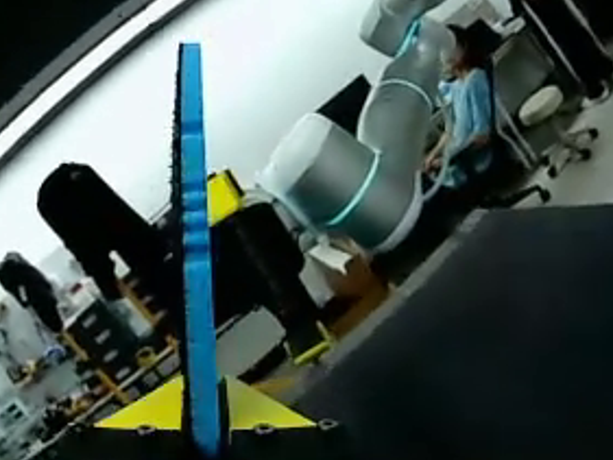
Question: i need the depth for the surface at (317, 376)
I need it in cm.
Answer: 97

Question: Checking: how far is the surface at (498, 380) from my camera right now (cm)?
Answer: 56

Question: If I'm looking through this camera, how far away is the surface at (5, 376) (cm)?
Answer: 293

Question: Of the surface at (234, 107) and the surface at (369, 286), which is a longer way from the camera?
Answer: surface at (234, 107)

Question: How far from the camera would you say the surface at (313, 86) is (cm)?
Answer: 325

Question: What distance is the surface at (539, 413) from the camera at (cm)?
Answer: 46

